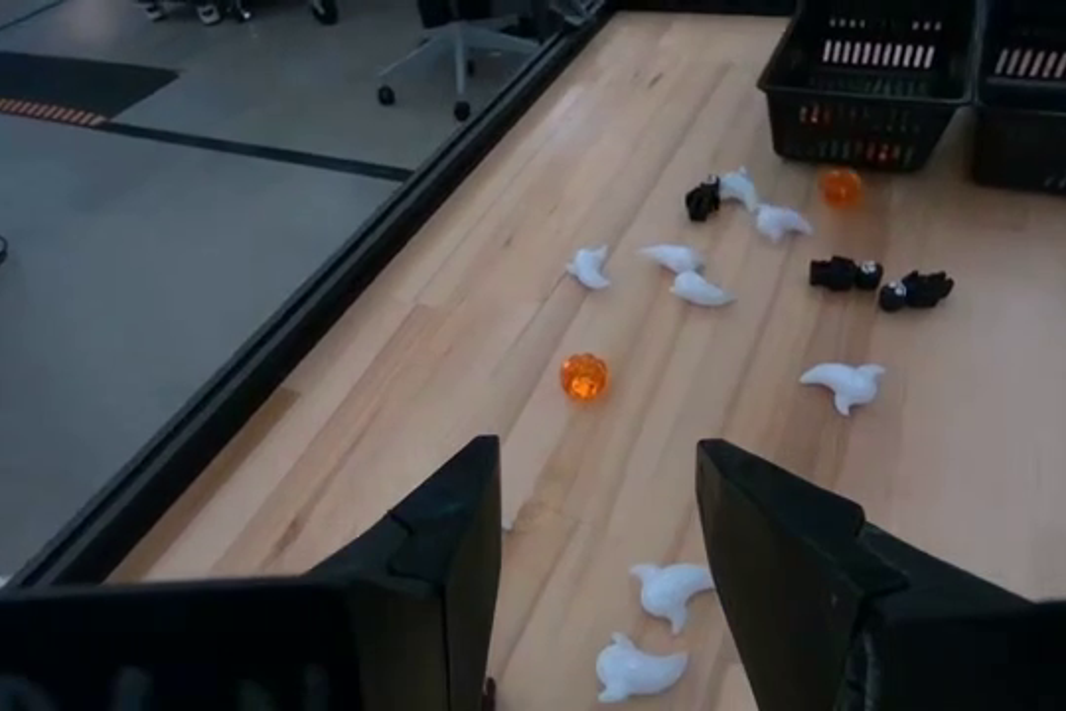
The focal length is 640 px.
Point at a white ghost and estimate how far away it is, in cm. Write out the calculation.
Pixel: (636, 672)
Edge pixels: (597, 668), (684, 668)
Size in the image = 684 − 597 = 87 px
Real size ≈ 3.0 cm
Distance = focal length × real size / size in the image = 640 × 3.0 / 87 = 22.1 cm
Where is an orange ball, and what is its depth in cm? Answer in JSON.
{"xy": [585, 372], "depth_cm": 30.3}
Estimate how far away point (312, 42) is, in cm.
303.8
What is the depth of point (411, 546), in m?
0.067
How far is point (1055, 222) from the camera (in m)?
0.341
